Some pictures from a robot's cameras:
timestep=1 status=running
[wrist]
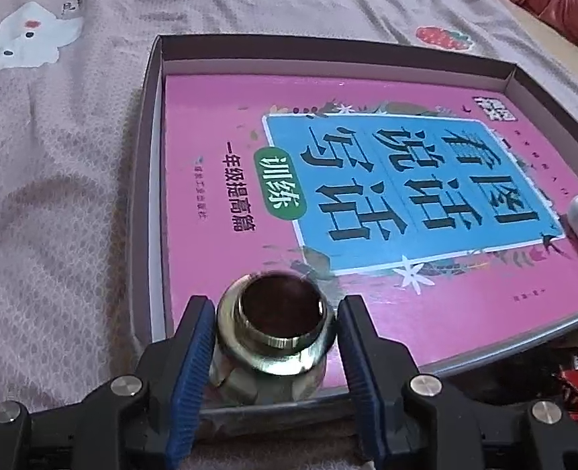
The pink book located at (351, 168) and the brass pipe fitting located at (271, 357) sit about 132 mm from each other.
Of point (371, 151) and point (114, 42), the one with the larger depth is point (114, 42).
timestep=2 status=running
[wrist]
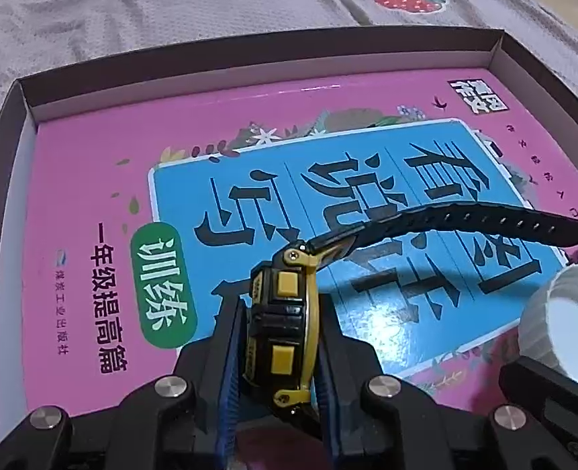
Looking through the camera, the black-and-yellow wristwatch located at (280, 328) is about 93 mm away.
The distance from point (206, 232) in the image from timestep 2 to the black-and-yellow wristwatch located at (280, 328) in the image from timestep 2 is 73 mm.
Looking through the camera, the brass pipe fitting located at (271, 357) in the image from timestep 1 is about 109 mm away.
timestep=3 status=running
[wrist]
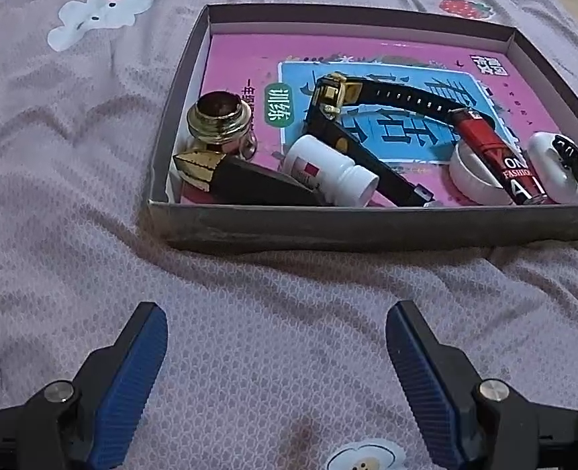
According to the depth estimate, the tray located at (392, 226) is 194 mm from the camera.
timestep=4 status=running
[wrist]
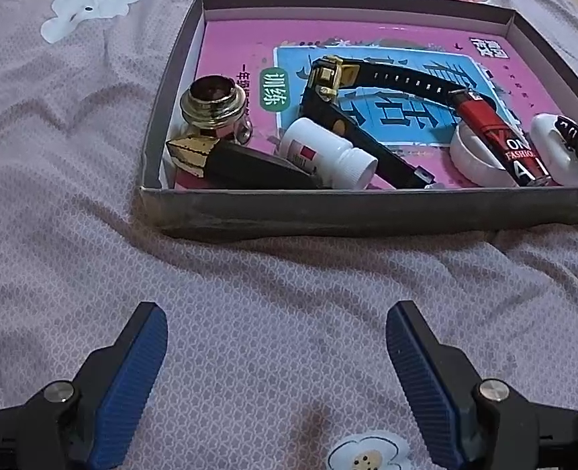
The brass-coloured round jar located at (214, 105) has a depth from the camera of 205 mm.
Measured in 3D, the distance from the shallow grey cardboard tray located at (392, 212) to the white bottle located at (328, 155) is 41 mm.
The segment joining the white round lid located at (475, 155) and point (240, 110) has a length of 136 mm.
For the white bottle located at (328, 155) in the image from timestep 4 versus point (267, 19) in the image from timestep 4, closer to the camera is the white bottle located at (328, 155) in the image from timestep 4.
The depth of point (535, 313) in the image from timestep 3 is 199 mm.
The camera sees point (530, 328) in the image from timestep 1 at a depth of 166 mm.
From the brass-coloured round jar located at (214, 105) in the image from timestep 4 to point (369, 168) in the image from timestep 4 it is 86 mm.
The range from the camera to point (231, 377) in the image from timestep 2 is 89 mm.
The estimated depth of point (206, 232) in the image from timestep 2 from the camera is 156 mm.
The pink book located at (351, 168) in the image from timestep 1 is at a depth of 216 mm.
